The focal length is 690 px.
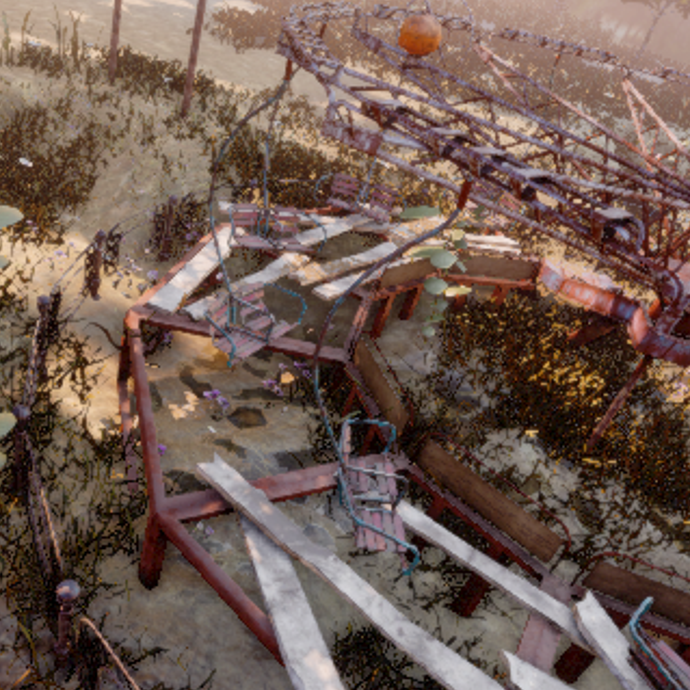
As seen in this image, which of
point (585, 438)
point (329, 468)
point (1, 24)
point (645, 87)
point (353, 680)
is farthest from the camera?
point (645, 87)

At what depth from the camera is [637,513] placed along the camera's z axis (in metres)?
8.71

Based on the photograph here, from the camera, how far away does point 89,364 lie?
855cm

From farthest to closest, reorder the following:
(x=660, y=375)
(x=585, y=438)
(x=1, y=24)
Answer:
1. (x=1, y=24)
2. (x=660, y=375)
3. (x=585, y=438)

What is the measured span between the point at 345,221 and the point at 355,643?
24.3ft

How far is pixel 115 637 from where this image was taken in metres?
5.36

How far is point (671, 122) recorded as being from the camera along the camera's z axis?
31482mm

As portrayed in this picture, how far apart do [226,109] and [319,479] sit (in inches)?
461

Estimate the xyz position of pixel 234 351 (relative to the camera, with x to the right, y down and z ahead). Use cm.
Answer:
(-104, 7, 631)

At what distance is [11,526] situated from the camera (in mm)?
5885

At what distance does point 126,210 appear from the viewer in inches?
480

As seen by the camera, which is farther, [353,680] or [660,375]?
[660,375]

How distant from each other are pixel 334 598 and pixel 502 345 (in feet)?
18.4

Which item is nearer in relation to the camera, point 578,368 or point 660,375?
point 578,368

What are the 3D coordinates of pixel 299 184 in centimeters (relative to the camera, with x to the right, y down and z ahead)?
(-97, -307, 1368)

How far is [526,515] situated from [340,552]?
1.86 m

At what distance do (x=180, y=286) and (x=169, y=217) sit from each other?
2.88 meters

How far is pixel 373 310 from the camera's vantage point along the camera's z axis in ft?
37.0

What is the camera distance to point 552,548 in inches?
246

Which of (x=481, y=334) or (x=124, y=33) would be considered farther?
(x=124, y=33)

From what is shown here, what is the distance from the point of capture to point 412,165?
5468 mm

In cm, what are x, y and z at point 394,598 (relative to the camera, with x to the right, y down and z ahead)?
(47, 257, 698)

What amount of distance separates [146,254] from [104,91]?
18.3 ft
